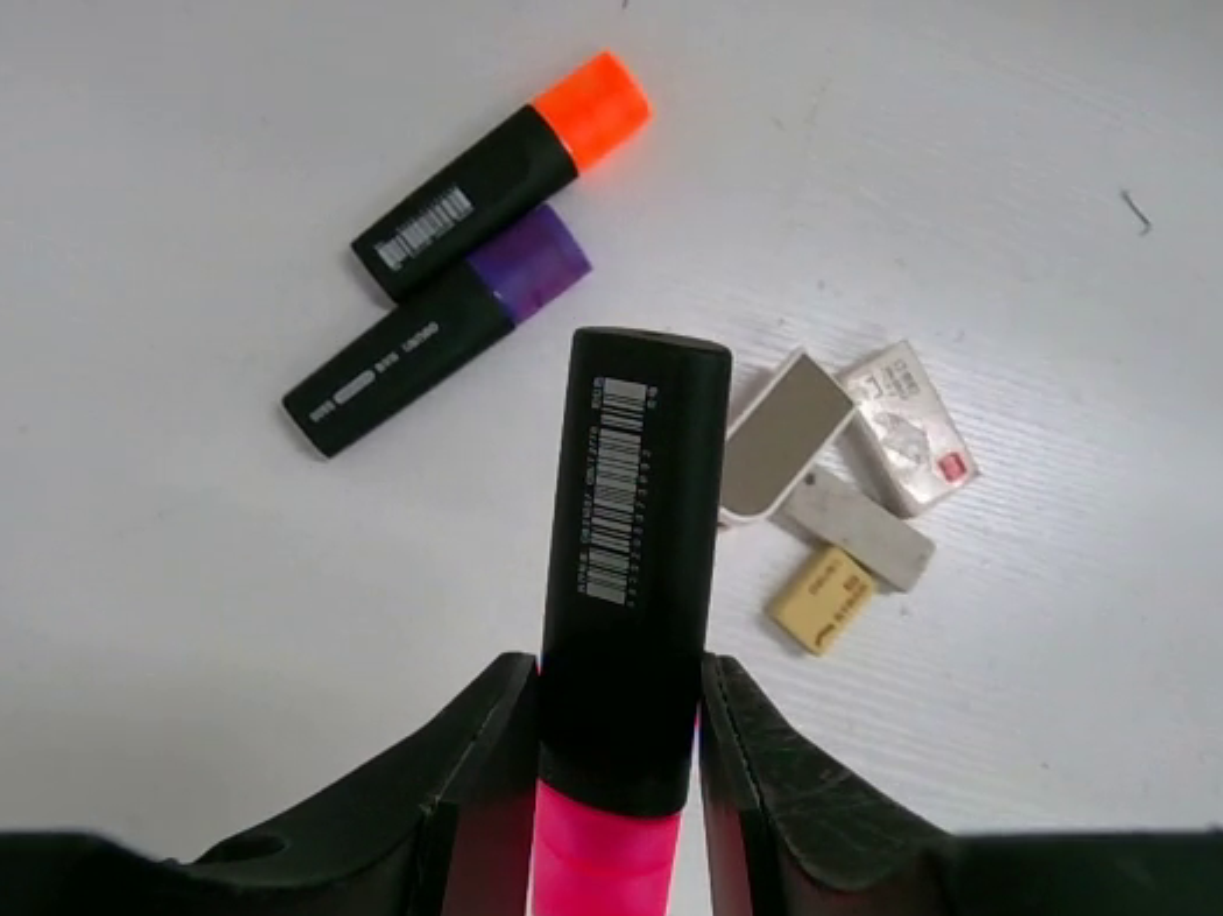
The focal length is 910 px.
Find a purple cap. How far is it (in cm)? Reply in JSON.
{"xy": [532, 262], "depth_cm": 28.6}
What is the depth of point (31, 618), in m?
0.277
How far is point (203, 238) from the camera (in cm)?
28.5
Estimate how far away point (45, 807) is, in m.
0.279
